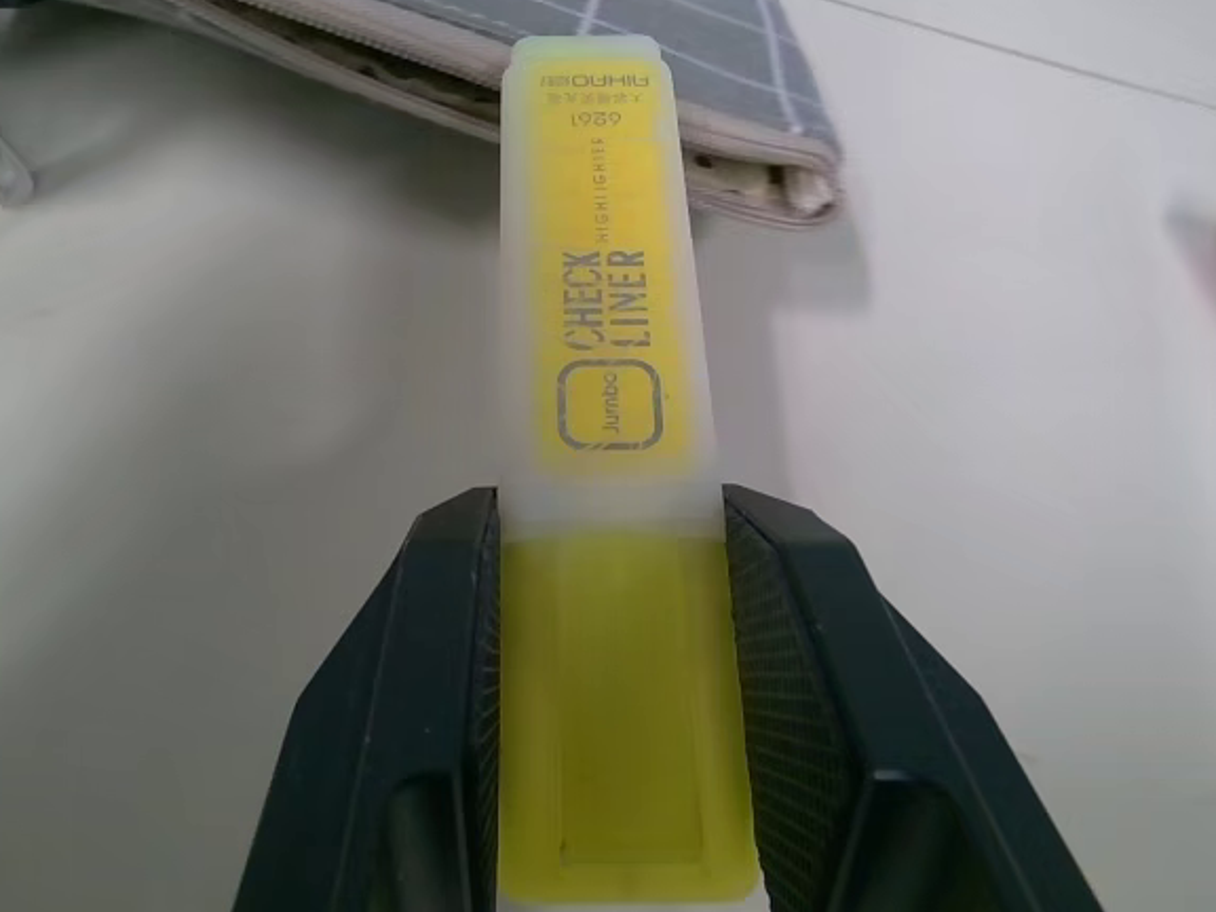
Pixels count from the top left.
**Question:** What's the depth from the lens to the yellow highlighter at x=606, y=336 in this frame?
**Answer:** The camera is 3.8 in from the yellow highlighter at x=606, y=336.

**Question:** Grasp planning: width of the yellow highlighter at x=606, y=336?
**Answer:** 0.9 in

